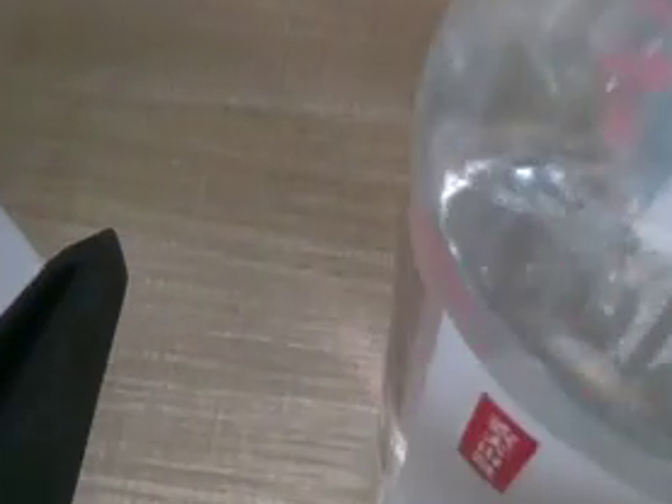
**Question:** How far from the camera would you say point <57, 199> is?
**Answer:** Around 235mm.

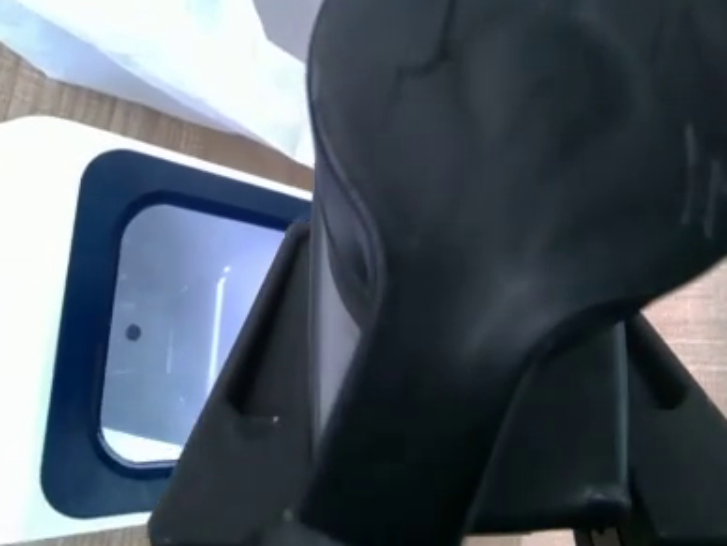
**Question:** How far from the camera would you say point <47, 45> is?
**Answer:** Around 175mm.

